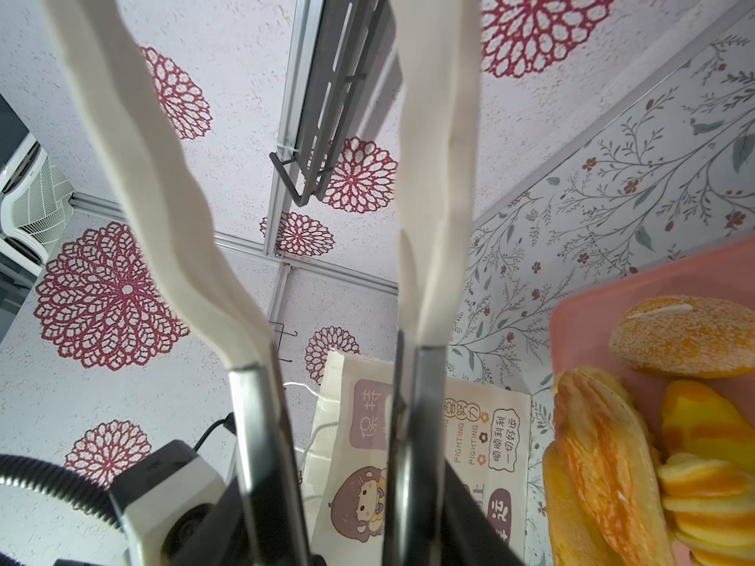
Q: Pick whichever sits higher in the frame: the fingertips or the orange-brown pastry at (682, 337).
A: the orange-brown pastry at (682, 337)
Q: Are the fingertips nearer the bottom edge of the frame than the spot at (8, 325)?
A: yes
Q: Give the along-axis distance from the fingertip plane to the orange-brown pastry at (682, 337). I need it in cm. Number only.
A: 14.0
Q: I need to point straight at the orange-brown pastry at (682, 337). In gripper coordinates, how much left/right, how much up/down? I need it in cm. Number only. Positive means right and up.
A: 27.0, -6.7
